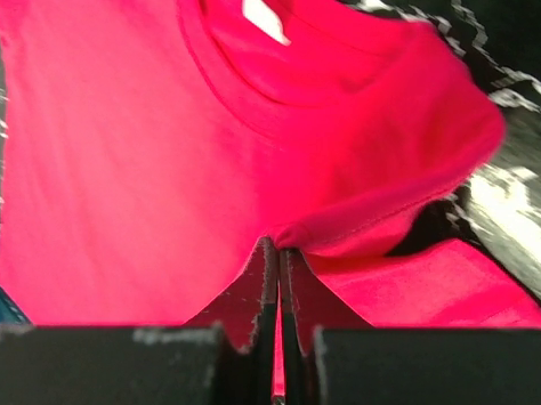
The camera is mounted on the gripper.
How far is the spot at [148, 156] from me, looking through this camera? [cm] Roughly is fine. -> Approximately 33 cm
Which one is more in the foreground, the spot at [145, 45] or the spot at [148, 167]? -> The spot at [145, 45]
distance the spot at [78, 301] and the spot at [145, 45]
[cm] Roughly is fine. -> Approximately 36 cm
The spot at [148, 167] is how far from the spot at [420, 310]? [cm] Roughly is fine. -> Approximately 22 cm
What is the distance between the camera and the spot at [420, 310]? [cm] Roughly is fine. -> Approximately 22 cm
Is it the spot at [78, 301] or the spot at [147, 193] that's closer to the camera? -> The spot at [147, 193]
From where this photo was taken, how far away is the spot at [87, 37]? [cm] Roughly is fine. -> Approximately 32 cm
